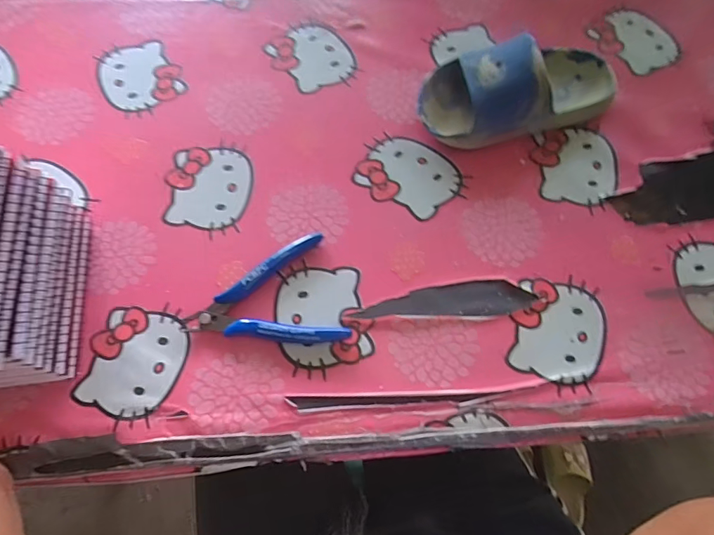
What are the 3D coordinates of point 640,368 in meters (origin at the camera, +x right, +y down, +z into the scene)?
(0.210, 0.075, 0.329)

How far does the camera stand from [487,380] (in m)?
0.328

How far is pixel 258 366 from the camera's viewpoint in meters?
0.331

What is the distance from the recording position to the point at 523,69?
0.355 meters

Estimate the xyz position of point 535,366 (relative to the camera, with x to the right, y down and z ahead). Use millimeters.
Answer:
(132, 74, 331)

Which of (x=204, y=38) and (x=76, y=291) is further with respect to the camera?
(x=204, y=38)

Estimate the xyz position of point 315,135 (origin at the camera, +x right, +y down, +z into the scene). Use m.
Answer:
(-0.038, -0.120, 0.402)

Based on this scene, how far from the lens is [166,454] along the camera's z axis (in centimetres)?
31.0

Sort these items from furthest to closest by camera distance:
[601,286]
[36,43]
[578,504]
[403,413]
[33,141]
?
[578,504] → [36,43] → [33,141] → [601,286] → [403,413]

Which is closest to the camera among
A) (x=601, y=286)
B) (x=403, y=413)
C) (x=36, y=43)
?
(x=403, y=413)

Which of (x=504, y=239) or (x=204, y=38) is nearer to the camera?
(x=504, y=239)

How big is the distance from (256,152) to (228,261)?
10.5cm

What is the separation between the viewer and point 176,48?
0.433m

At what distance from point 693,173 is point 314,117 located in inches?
13.17

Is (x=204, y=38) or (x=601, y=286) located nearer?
(x=601, y=286)

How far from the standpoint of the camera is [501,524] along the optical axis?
1.381 feet

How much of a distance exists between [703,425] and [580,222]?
0.173m

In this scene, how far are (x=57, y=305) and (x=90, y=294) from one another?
3.6 centimetres

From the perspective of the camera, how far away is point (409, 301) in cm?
35.0

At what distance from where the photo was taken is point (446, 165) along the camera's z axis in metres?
0.391

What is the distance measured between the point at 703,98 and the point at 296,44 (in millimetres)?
383

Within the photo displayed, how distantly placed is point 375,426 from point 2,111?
43.4cm

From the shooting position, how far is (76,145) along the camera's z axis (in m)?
0.397
